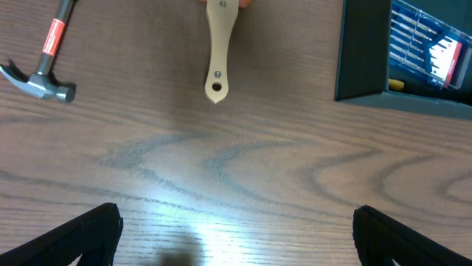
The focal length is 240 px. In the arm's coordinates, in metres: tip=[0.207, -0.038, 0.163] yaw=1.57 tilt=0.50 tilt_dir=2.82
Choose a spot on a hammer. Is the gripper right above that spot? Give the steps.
Hammer: at (38, 86)
Spot straight below the gripper: (209, 166)
Gap right in the image ≈ -0.166 m
Gap up in the image ≈ 0.080 m
Image right, in the arm's axes = (cos(yaw), sin(yaw)) = (cos(1.57), sin(1.57)) = (0.001, 1.000)
Image up, in the arm's axes = (-sin(yaw), cos(yaw)) = (-1.000, 0.001)
Move = gap right * image right + gap up * image up = -0.166 * (0.001, 1.000) + 0.080 * (-1.000, 0.001) = (-0.080, -0.166) m
Goal = tip + move = (0.207, -0.038) + (-0.080, -0.166) = (0.127, -0.204) m
Length of the move = sqrt((-0.080)^2 + (-0.166)^2) = 0.184 m
Lined up (within 0.02 m)? 0.184 >= 0.02, so no
